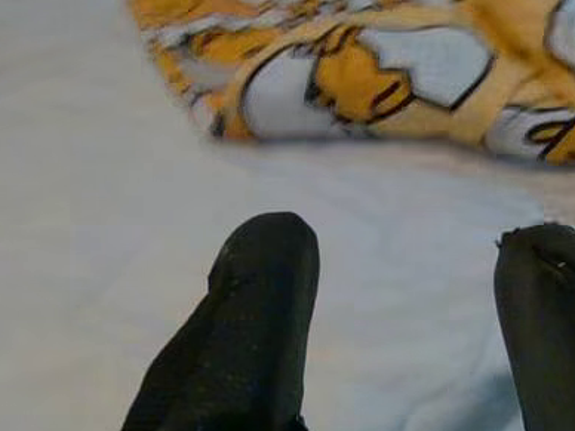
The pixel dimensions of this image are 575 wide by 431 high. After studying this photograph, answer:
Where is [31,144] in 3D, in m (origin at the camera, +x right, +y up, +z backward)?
(-0.210, 0.059, -0.529)

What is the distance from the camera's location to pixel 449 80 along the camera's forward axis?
0.43 meters

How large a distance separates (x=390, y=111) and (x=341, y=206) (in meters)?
0.09

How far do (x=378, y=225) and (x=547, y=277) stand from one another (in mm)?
321

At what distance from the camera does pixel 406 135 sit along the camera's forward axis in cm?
46.1

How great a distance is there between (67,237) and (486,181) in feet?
0.96

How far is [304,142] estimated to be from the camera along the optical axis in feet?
1.59

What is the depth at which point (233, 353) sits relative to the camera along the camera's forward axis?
2.66 inches

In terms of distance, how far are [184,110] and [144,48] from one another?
0.512ft

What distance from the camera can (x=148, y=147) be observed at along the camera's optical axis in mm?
505

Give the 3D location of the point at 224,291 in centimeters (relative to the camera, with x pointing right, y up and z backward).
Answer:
(-0.8, -1.0, -8.0)

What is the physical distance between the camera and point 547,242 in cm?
8.5

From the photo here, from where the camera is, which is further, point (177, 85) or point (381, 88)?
point (177, 85)

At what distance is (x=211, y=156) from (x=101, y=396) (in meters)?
0.22

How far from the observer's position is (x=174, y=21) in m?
0.69

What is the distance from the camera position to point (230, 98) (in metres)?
0.48

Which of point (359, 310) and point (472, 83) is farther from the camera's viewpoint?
point (472, 83)

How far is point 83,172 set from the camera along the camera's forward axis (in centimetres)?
48.8

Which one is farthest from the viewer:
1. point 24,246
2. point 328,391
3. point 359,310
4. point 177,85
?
point 177,85

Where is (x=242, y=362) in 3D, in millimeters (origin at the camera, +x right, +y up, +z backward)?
(-5, -16, -66)

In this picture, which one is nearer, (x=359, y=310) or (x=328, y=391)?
(x=328, y=391)

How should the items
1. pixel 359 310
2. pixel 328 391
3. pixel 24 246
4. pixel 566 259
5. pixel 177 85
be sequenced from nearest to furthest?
pixel 566 259
pixel 328 391
pixel 359 310
pixel 24 246
pixel 177 85

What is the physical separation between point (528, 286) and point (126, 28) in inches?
27.62
